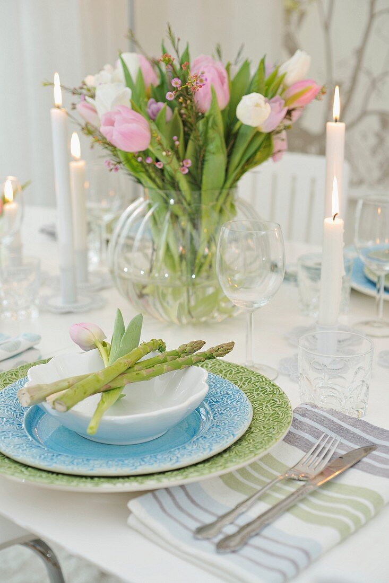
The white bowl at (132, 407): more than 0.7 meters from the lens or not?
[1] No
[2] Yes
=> 2
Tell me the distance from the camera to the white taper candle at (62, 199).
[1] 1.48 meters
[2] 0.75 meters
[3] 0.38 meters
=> 1
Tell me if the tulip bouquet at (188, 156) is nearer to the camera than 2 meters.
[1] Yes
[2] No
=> 1
